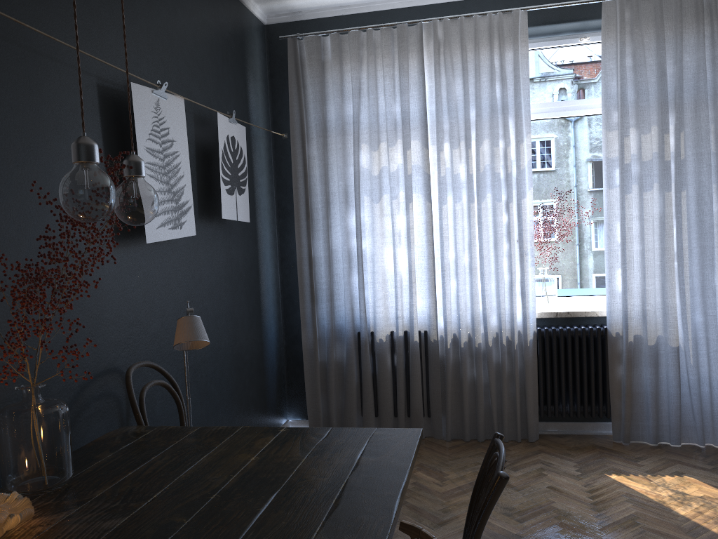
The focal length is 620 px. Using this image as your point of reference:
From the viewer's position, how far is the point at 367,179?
4.23m

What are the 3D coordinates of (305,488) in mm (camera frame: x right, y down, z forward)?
(-141, 546, 1629)

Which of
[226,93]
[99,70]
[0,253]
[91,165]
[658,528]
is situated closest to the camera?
[91,165]

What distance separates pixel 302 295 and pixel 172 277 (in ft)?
4.70

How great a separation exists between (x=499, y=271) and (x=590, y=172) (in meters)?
1.00

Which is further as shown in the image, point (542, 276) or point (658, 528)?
point (542, 276)

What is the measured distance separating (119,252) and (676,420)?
133 inches

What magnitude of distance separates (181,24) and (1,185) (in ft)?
5.27

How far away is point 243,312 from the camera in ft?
12.7

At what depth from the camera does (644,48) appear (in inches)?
149

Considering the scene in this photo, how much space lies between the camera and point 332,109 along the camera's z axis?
4244 mm

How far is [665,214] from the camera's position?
3.81 metres

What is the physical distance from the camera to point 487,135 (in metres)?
4.03

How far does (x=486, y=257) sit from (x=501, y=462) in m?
2.65

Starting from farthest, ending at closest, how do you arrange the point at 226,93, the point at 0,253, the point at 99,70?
the point at 226,93 → the point at 99,70 → the point at 0,253

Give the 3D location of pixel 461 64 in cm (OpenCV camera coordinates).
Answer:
(67, -139, 403)

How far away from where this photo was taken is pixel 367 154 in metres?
4.22

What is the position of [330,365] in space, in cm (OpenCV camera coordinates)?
(-20, 60, 433)

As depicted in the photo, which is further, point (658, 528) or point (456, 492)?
point (456, 492)

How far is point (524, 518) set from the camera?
299 cm

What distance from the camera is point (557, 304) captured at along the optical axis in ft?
13.8

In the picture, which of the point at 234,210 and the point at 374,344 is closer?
the point at 234,210

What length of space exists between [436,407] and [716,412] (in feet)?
5.61
